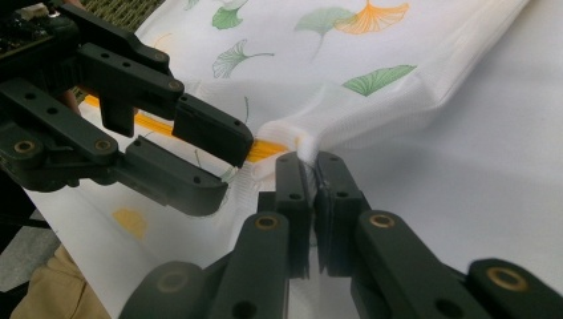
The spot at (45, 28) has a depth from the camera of 141 mm.
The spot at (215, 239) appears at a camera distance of 190 mm.
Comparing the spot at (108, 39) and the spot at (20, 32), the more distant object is the spot at (108, 39).
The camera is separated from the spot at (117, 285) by 212 mm.
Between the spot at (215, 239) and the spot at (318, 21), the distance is 196 mm.
